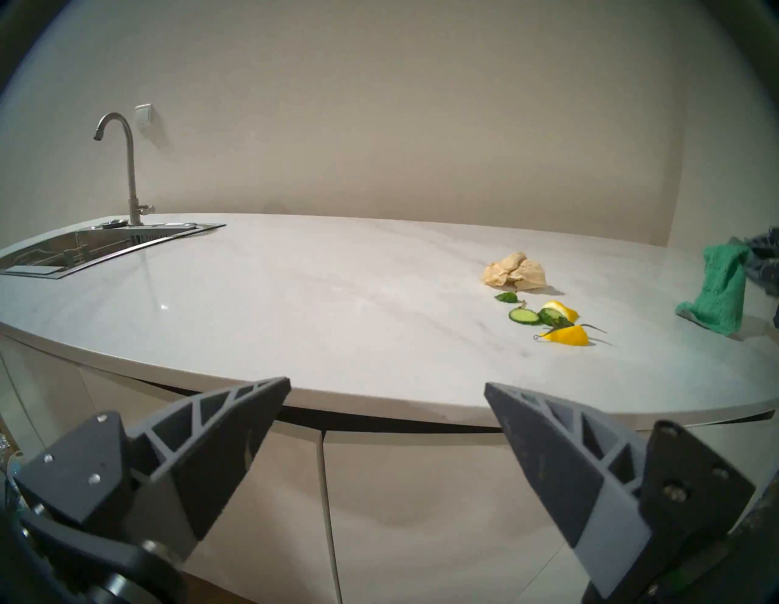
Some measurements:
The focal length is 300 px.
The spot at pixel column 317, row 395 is 0 mm above the work surface.
